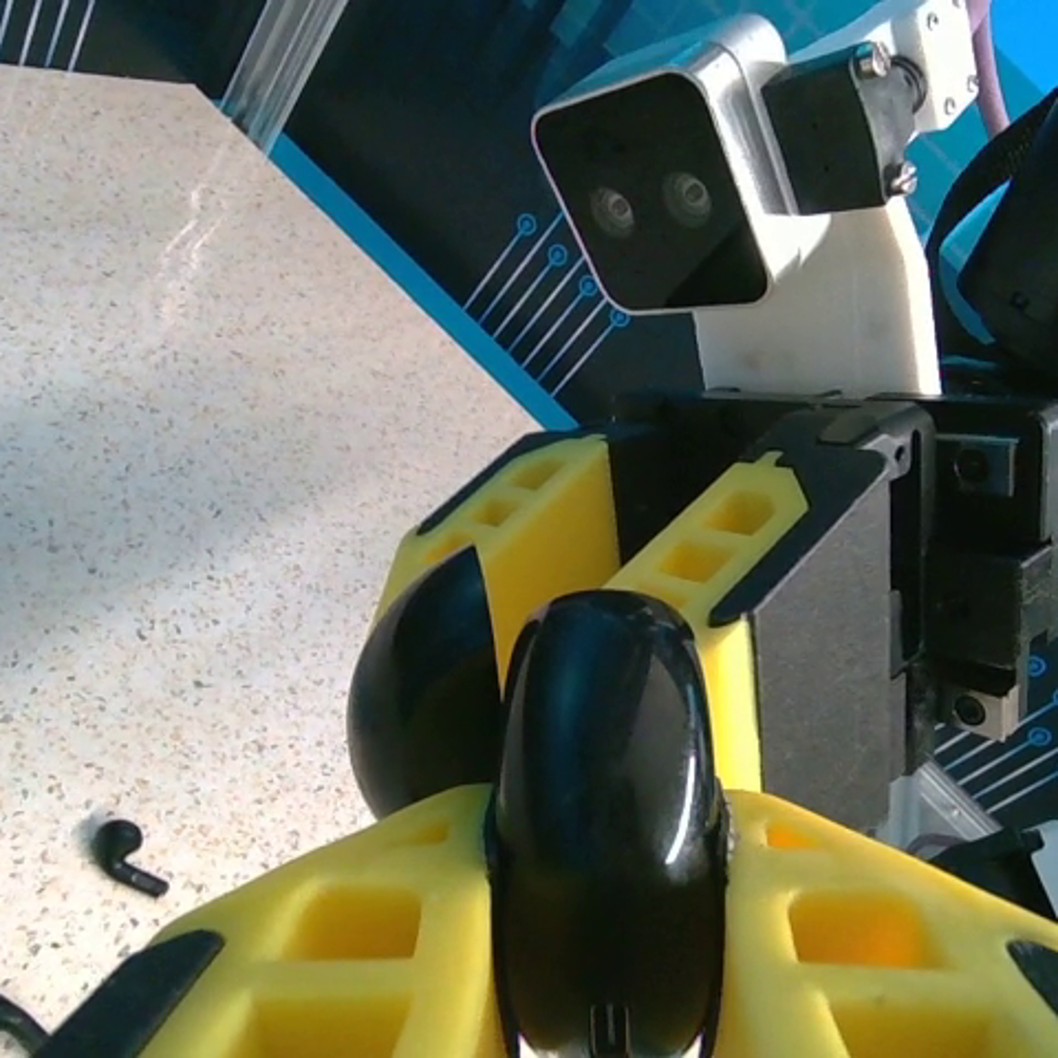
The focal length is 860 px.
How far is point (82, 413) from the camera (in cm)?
41.9
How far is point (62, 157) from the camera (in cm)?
53.4
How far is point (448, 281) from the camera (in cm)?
76.3
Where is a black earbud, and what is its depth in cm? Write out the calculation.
Location: (117, 843)
Opposite edges: (106, 822), (140, 891)
Span in the image = √((140 − 106)² + (891 − 822)²) = 77 px
Physical span ≈ 2.7 cm
Distance from the camera = focal length × physical span ÷ span in the image = 860 × 2.7 ÷ 77 = 30.2 cm
